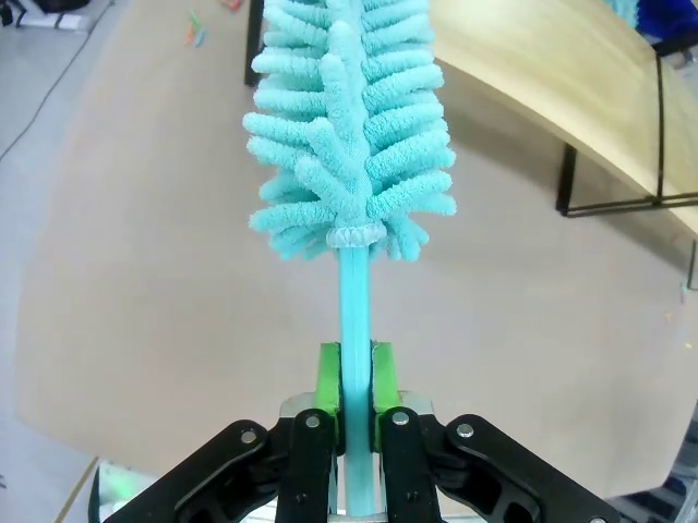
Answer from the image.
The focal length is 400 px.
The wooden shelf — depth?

27.8 centimetres

